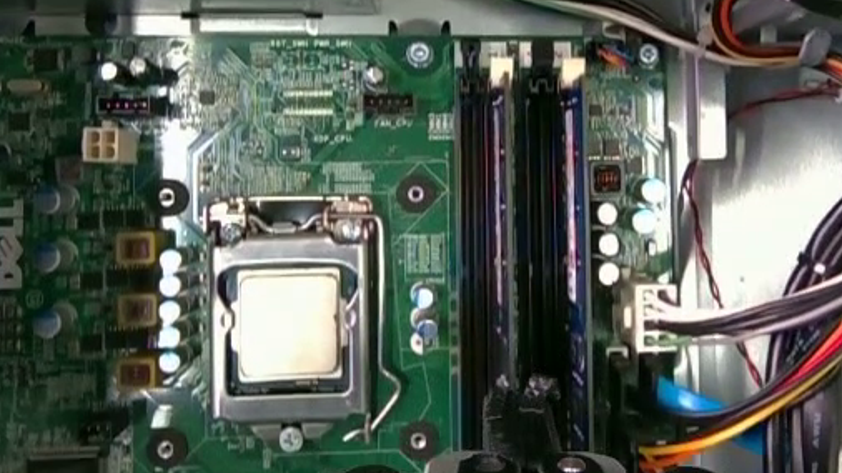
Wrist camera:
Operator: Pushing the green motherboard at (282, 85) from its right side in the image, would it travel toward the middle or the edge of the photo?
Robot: The edge
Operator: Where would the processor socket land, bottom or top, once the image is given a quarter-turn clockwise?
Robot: Top
